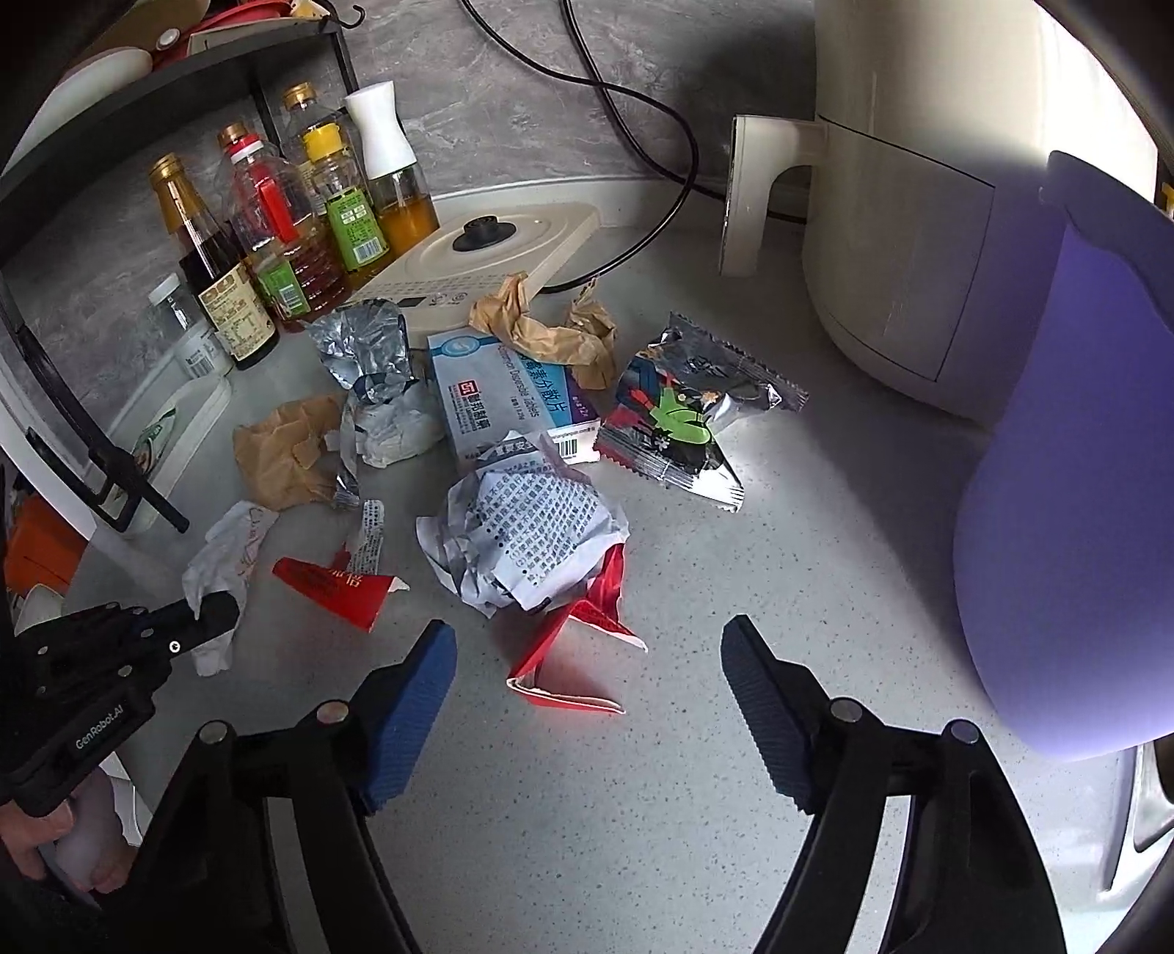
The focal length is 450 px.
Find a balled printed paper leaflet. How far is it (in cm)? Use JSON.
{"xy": [529, 529], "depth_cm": 12.0}
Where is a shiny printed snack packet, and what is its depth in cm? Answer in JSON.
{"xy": [690, 419], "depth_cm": 15.9}
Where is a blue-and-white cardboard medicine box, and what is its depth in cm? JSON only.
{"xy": [500, 404], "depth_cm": 19.3}
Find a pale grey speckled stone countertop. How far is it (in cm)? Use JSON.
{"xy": [734, 558], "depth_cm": 16.8}
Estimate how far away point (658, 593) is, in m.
0.164
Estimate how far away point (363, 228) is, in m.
0.337
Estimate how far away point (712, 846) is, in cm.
10.9
